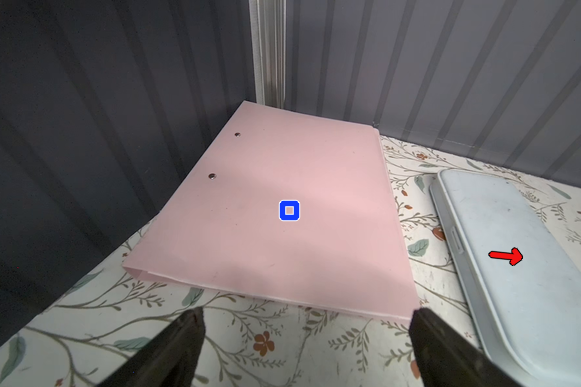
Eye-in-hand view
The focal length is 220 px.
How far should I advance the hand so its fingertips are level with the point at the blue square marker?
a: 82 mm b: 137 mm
b

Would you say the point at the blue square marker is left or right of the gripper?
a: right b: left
b

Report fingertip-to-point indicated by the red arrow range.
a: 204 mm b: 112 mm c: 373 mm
a

